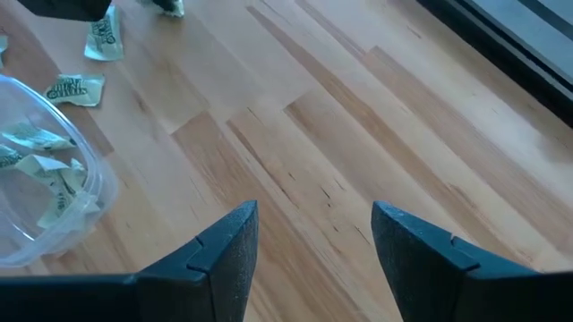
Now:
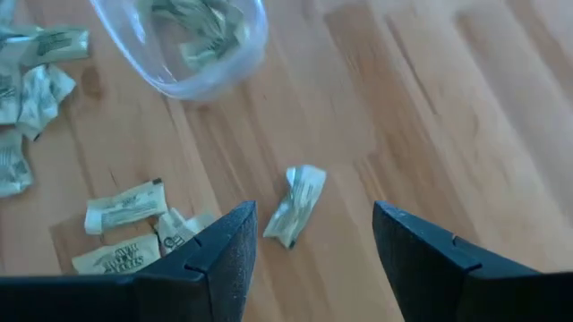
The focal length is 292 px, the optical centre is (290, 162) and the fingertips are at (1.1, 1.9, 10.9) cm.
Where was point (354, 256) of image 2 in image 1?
out of view
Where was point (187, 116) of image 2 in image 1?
[50, 269]
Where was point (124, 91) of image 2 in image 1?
out of view
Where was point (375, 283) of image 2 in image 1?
out of view
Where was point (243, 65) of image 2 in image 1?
[100, 203]
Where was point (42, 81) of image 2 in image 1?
out of view
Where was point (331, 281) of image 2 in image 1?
out of view
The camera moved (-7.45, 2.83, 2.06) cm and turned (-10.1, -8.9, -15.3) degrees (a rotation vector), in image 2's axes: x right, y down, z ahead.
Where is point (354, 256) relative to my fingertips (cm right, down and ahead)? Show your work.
Match in image 1: out of view, so can't triangulate
Depth by eye: about 20.6 cm
Right of the camera = (x - centre x) * depth / focal length = (354 - 290) * 20.6 / 292 = 4.5 cm
Down from the camera = (y - centre y) * depth / focal length = (256 - 162) * 20.6 / 292 = 6.6 cm
Offset = (right, down, depth) - fingertips = (4.5, 6.6, 20.6) - (1.1, 1.9, 10.9) = (3.4, 4.7, 9.7) cm
Between the fingers? no
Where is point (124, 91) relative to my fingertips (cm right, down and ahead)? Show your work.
Match in image 1: out of view, so can't triangulate
Depth by eye: about 23.7 cm
Right of the camera = (x - centre x) * depth / focal length = (124 - 290) * 23.7 / 292 = -13.5 cm
Down from the camera = (y - centre y) * depth / focal length = (91 - 162) * 23.7 / 292 = -5.8 cm
Offset = (right, down, depth) - fingertips = (-13.5, -5.8, 23.7) - (1.1, 1.9, 10.9) = (-14.6, -7.7, 12.8) cm
Between the fingers? no
